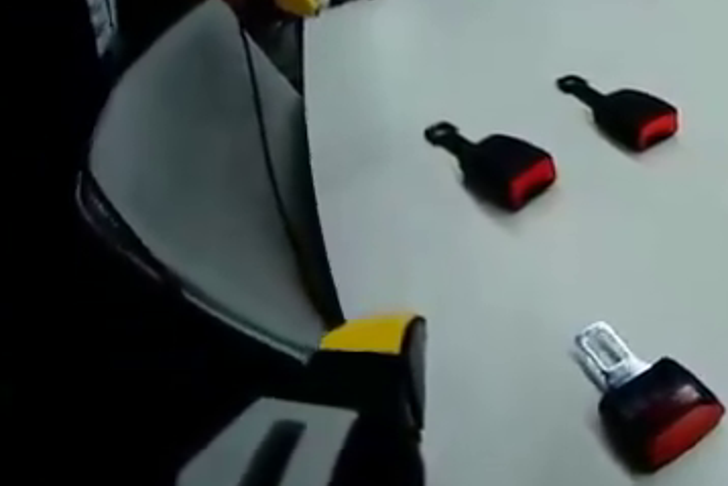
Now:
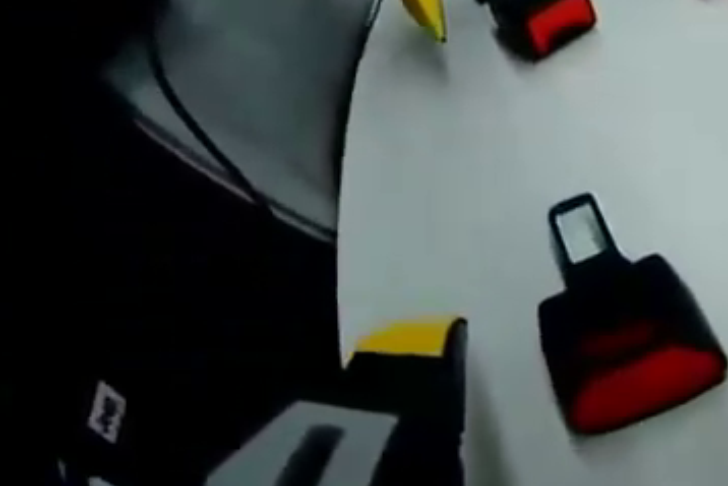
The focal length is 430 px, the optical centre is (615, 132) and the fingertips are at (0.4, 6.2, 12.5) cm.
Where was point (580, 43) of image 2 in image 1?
[546, 197]
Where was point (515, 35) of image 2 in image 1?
[489, 188]
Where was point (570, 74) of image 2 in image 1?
[541, 223]
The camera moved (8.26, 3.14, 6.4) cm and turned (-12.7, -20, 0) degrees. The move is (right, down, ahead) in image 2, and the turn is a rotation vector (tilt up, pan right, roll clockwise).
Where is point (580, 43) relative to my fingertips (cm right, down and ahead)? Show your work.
In image 1: (546, 197)
Lens distortion: small
Without the rotation = (546, 197) rotated by (12.7, 20, 0) degrees = (698, 100)
Disparity in x = 698 − 580 = 118 px
Pixels from centre = 698 − 615 = 83 px
Depth = (focal length × move right − pixels from centre × move ahead) / disparity = (430 × 8.26 − 83 × 6.4) / 118 = (3551.8 − 531.2) / 118 = 3020.6 / 118 = 25.6 cm
Right of the camera = (x − centre x) × depth / focal length = (580 − 615) × 25.6 / 430 = -2.1 cm
Down from the camera = (y − centre y) × depth / focal length = (43 − 132) × 25.6 / 430 = -5.3 cm
From the fingertips = (right, down, depth) − fingertips = (-2.1, -5.3, 25.6) − (0.4, 6.2, 12.5) = (-2.5, -11.5, 13.1) cm
Is that point where the fingertips would close? no
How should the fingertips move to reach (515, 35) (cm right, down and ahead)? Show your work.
In image 1: (489, 188)
Lens distortion: small
Without the rotation = (489, 188) rotated by (12.7, 20, 0) degrees = (643, 91)
Disparity in x = 643 − 515 = 128 px
Pixels from centre = 643 − 615 = 28 px
Depth = (focal length × move right − pixels from centre × move ahead) / disparity = (430 × 8.26 − 28 × 6.4) / 128 = (3551.8 − 179.2) / 128 = 3372.6 / 128 = 26.3 cm
Right of the camera ≈ -6.3 cm
Down from the camera ≈ -6.2 cm
From the fingertips = (right, down, depth) − fingertips = (-6.3, -6.2, 26.3) − (0.4, 6.2, 12.5) = (-6.7, -12.4, 13.8) cm
Is that point where the fingertips would close? no
